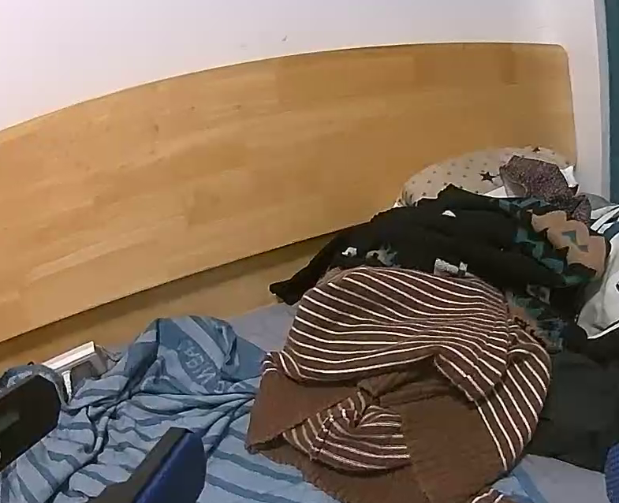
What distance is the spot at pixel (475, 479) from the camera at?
44.2 cm
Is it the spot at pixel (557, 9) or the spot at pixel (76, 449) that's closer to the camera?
the spot at pixel (76, 449)
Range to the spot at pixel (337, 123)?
90.2 cm
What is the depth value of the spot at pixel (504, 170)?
86.6 cm
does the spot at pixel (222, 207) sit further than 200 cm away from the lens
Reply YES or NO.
NO
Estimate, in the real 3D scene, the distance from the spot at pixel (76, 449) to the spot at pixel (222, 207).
47.9 cm
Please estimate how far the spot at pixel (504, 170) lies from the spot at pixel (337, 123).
32.8 cm
